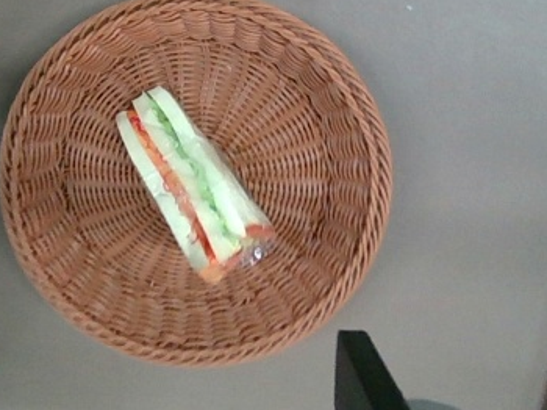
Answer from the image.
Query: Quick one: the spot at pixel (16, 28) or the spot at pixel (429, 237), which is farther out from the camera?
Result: spot at pixel (429, 237)
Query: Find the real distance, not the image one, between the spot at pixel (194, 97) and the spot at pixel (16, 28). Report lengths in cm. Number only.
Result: 15.3
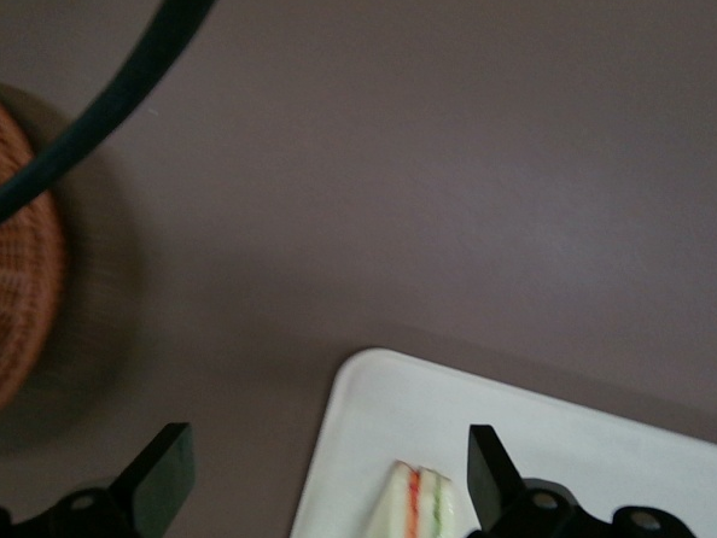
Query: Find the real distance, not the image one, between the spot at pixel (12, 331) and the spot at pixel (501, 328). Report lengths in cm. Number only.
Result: 36.7
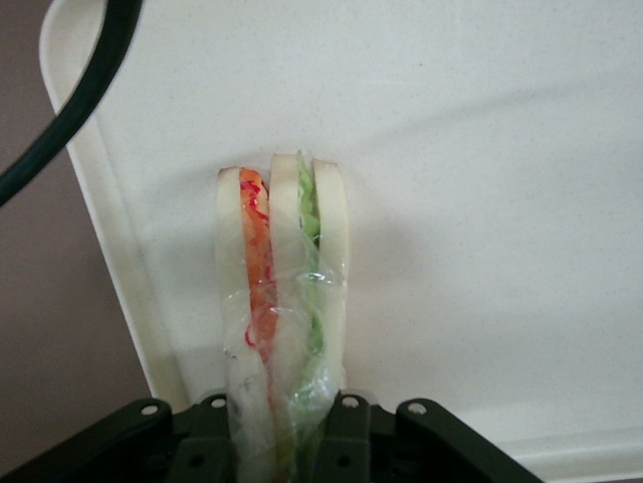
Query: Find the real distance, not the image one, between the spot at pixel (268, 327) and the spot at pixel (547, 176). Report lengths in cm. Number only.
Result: 13.5
